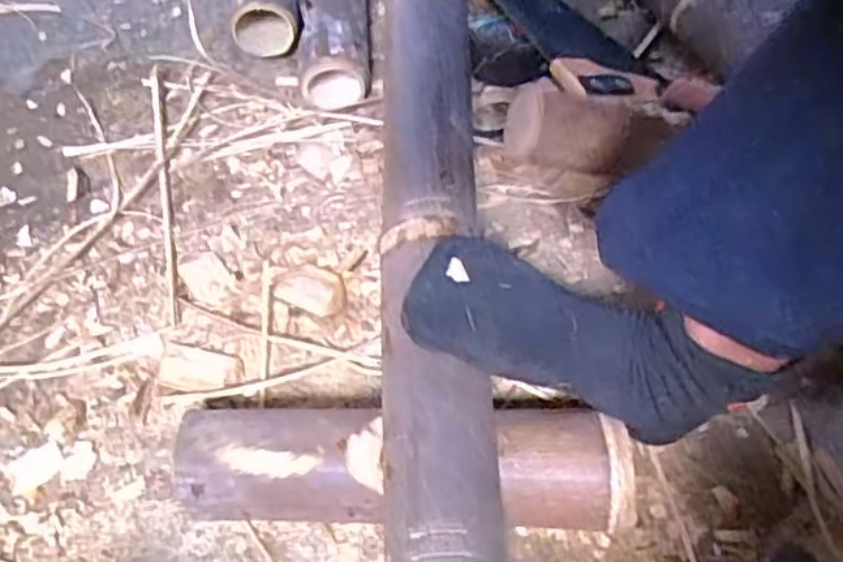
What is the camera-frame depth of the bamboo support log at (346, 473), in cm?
54.5
